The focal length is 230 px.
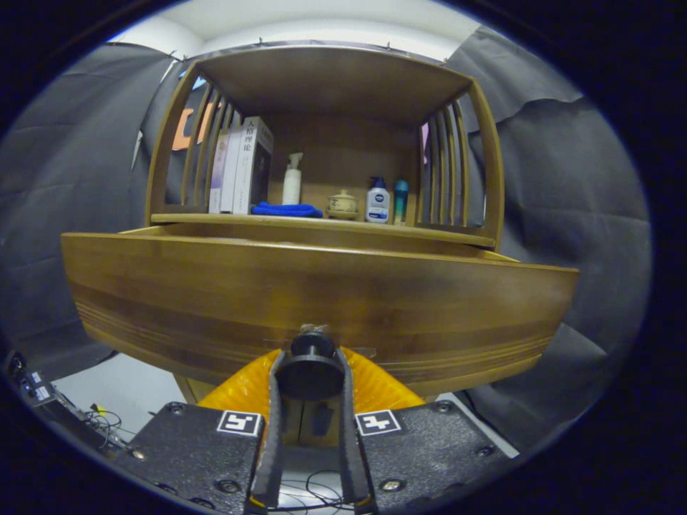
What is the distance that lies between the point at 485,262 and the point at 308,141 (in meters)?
0.60

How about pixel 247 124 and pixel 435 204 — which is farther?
pixel 435 204

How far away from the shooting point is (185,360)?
12.9cm

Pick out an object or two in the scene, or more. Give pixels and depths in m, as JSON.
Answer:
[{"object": "table", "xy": [315, 222], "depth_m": 0.282}, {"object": "drawer knob", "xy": [309, 365], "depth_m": 0.093}, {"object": "bottles", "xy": [378, 199], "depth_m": 0.583}, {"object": "cabinet", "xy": [322, 93], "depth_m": 0.423}]

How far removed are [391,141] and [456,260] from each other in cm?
59.9

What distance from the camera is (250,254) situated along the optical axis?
4.75 inches

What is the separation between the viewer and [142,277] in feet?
0.37

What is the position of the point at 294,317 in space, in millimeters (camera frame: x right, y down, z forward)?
(-29, 41, 131)

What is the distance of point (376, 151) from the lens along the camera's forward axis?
1.934ft

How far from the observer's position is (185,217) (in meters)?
0.26

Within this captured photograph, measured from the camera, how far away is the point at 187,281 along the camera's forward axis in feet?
0.39

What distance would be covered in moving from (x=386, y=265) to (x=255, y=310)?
8.3 cm

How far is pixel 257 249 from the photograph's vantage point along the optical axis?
0.12 m

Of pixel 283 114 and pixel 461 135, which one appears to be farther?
pixel 283 114

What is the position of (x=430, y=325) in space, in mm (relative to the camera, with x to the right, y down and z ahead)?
(61, 53, 144)

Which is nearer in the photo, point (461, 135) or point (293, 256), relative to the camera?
point (293, 256)

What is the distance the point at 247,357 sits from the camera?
0.439 feet

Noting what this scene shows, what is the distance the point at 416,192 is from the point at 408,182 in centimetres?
4.1
